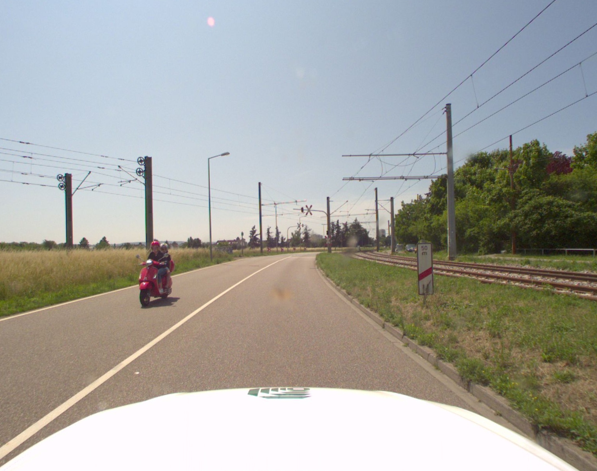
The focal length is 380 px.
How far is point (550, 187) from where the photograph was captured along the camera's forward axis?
31.7m

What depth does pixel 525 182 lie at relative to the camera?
32.9m

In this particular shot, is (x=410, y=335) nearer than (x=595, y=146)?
Yes

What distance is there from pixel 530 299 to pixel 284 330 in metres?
3.90

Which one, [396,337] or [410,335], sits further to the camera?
[396,337]

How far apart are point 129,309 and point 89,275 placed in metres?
7.36

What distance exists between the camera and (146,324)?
709 cm

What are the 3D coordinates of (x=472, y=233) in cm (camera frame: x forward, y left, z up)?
(3979, -1744, 12)

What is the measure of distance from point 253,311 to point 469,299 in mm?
4453

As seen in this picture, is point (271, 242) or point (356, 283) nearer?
point (356, 283)

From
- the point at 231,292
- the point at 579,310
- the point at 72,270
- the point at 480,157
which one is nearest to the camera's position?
the point at 579,310

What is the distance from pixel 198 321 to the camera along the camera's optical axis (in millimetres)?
7345

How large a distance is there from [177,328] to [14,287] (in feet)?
23.5

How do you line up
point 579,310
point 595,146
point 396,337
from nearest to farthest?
1. point 579,310
2. point 396,337
3. point 595,146

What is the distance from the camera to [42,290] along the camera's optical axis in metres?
11.6

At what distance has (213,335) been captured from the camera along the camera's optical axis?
629 centimetres

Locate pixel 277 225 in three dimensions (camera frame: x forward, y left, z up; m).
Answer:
(66.30, 4.03, 1.73)

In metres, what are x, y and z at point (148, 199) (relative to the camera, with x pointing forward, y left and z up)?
(24.95, 10.16, 2.41)

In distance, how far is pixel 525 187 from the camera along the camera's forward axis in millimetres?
33115

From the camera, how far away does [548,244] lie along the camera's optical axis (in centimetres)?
3147

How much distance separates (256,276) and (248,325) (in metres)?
10.6

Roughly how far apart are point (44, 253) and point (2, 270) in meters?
5.73

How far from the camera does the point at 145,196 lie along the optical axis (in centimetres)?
2486
